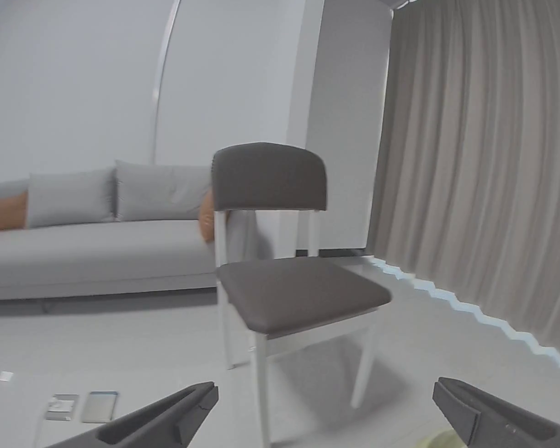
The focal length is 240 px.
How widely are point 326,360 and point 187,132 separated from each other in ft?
6.019

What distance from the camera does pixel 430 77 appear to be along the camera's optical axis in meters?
1.706

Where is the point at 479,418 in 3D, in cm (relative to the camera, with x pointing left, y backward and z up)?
(-5.8, -3.9, -5.6)

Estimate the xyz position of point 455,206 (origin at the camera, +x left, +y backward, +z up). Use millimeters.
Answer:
(-1260, -1454, 177)

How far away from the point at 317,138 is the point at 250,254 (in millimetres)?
1348

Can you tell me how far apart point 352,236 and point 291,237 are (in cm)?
120.9

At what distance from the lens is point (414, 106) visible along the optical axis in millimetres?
1862

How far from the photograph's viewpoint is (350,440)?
1.575ft

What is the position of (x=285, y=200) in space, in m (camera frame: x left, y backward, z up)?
(-0.015, -0.768, 0.074)

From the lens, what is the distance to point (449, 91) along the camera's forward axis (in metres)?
1.511

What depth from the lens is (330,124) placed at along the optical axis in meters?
2.135

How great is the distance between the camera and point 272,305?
1.511 ft

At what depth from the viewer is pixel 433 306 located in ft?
4.378

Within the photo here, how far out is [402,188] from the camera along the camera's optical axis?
1.972m

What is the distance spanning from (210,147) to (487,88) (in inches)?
84.29

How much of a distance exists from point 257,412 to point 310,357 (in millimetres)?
489

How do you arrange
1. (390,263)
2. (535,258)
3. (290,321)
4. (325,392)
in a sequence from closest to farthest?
(290,321) → (325,392) → (535,258) → (390,263)

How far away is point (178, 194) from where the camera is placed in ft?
5.187

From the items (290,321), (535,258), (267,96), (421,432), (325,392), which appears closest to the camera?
(290,321)

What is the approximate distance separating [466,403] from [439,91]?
2346mm

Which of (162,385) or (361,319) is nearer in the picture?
(361,319)

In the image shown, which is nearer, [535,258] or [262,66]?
[535,258]
